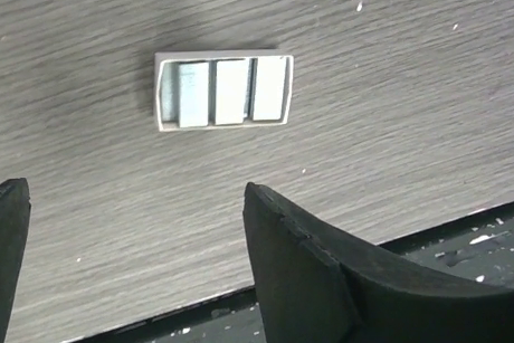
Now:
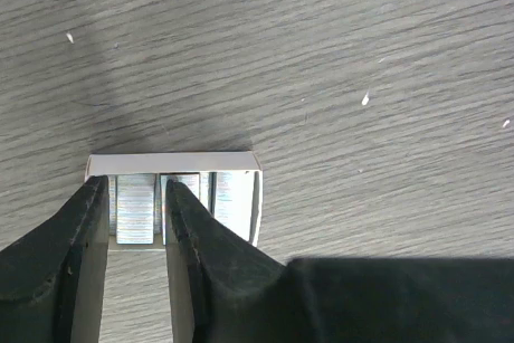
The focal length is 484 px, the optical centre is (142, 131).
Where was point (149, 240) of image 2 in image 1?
[204, 124]
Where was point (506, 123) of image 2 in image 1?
[455, 26]
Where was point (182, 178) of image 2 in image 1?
[232, 63]
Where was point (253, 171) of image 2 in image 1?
[285, 57]
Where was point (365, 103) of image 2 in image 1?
[360, 9]
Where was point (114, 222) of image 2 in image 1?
[176, 110]
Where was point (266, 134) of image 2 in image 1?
[288, 35]
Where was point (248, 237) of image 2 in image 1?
[279, 116]
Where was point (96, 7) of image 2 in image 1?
out of view
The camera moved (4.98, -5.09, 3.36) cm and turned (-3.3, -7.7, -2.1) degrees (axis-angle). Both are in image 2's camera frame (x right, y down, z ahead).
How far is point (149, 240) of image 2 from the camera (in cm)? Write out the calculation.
Match in image 1: (204, 124)
Lens distortion: small
With the camera's turn undone = (204, 124) rotated by (3.3, 7.7, 2.1) degrees = (273, 99)
Parallax in y = 99 - 240 = -141 px
Pixels from centre = 99 - 131 = -32 px
Depth = (focal length × move down - pixels from centre × move ahead) / parallax = (484 × (-5.09) - (-32) × 3.36) / (-141) = (-2463.56 - (-107.52)) / (-141) = -2356.04 / (-141) = 16.7 cm
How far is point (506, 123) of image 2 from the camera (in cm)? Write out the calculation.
Match in image 1: (455, 26)
Lens distortion: small
With the camera's turn undone = (455, 26) rotated by (3.3, 7.7, 2.1) degrees = (567, -2)
Parallax in y = -2 - 123 = -125 px
Pixels from centre = -2 - 131 = -133 px
Depth = (focal length × move down - pixels from centre × move ahead) / parallax = (484 × (-5.09) - (-133) × 3.36) / (-125) = (-2463.56 - (-446.88)) / (-125) = -2016.68 / (-125) = 16.1 cm
